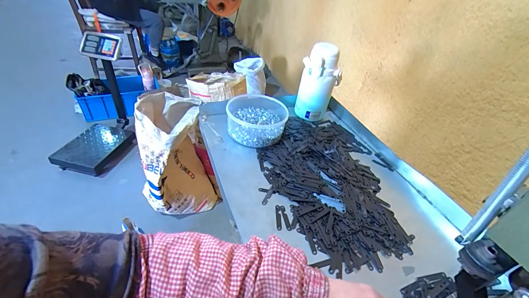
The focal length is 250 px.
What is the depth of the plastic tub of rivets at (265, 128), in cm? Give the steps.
Opposite edges: (227, 117), (289, 117)
Real span ≈ 15.8 cm
Span in pixels = 289 - 227 = 62 px
Depth = focal length × real span / span in pixels = 250 × 15.8 / 62 = 63.7 cm
